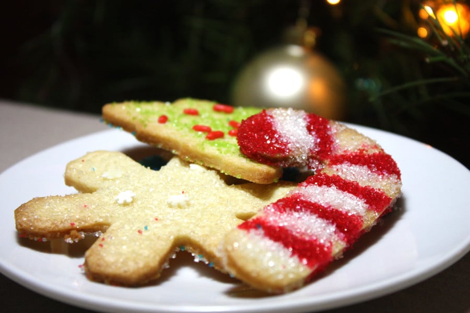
- the candy cane cookie at (x=312, y=202) width, estimated (centimetres): 5.4
- the sugar cookie at (x=142, y=214) distance to camera (centimetres): 22.3
- sensor-to-candy cane cookie at (x=312, y=202) distance (centimetres): 21.6
